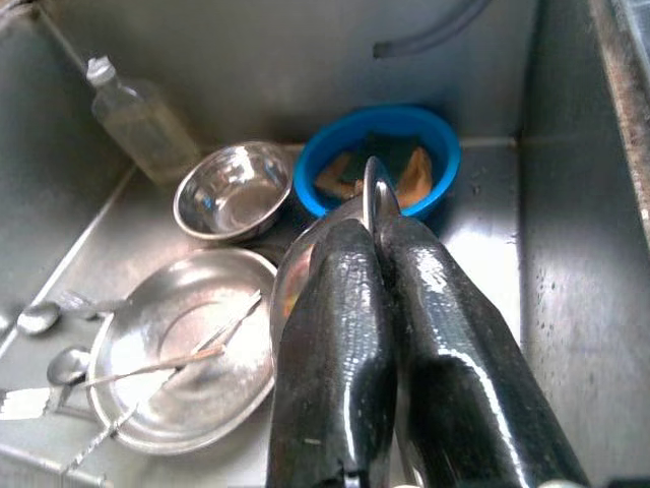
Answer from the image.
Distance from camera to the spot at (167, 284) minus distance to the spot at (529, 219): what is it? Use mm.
About 102 mm

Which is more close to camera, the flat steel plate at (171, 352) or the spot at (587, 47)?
The spot at (587, 47)

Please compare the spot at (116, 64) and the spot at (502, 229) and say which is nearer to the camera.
The spot at (502, 229)

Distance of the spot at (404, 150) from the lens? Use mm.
About 411 mm

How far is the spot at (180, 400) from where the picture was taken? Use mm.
About 356 mm

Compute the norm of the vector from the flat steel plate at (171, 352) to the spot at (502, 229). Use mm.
About 331 mm

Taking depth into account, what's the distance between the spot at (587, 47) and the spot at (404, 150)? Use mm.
About 243 mm

